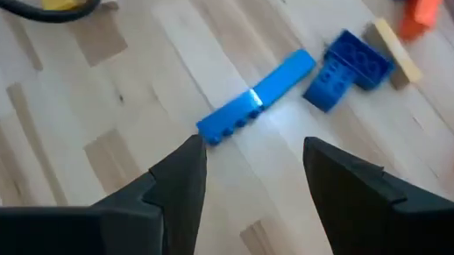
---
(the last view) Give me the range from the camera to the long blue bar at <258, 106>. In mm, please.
285 mm
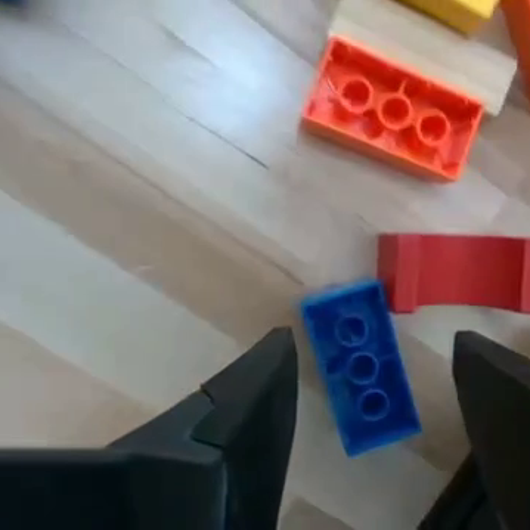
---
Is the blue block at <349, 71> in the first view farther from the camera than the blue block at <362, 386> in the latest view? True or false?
true
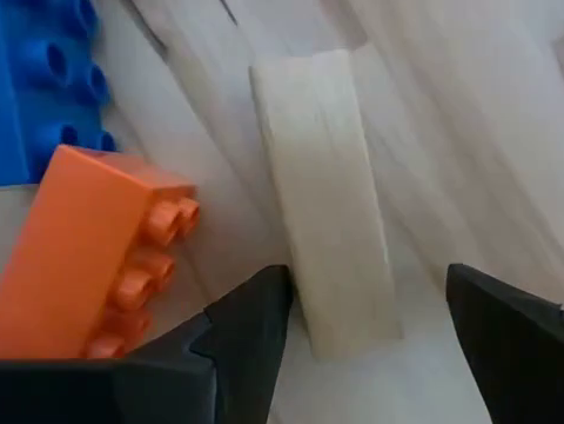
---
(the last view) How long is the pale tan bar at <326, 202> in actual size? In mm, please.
76 mm
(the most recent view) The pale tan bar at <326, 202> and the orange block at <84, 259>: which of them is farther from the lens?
the pale tan bar
